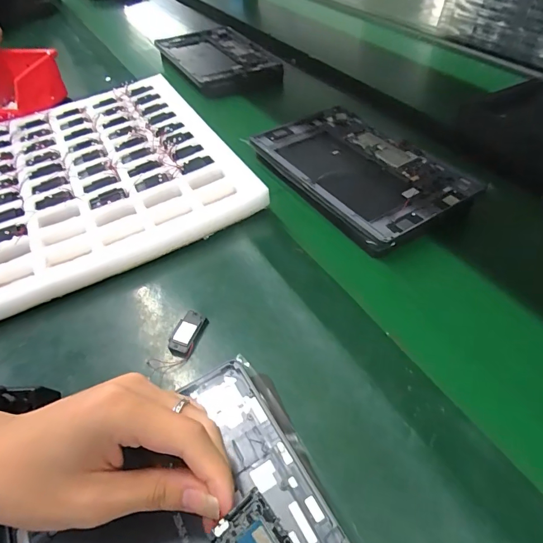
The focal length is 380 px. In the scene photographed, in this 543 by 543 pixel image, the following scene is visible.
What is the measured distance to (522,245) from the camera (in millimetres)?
494

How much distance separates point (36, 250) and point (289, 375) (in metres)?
0.275

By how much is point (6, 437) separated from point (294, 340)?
7.85 inches

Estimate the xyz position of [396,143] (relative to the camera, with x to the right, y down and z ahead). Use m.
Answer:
(0.153, -0.158, 0.466)

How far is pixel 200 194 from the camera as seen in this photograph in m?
0.398

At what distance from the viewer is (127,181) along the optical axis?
0.429m

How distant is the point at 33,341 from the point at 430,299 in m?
0.363

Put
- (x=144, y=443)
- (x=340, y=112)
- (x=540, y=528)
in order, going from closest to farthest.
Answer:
1. (x=144, y=443)
2. (x=540, y=528)
3. (x=340, y=112)

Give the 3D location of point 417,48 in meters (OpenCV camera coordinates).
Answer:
(0.331, -0.506, 0.861)

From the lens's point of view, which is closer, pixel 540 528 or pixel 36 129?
pixel 540 528

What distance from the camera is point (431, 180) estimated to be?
1.404ft

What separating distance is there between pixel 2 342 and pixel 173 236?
0.586 feet

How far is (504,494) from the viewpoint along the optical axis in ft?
0.767

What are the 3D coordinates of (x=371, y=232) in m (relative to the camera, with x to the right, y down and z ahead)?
(0.096, -0.038, 0.363)

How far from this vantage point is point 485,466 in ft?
0.797

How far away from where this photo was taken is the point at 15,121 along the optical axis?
1.755 ft

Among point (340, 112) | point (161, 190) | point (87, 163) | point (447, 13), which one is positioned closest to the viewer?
point (161, 190)

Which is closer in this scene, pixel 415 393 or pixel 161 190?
pixel 415 393

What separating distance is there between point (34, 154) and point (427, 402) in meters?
0.526

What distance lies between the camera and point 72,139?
1.643 feet

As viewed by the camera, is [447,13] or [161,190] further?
[447,13]

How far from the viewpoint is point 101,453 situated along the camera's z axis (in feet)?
0.604

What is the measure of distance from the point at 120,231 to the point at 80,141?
203 millimetres
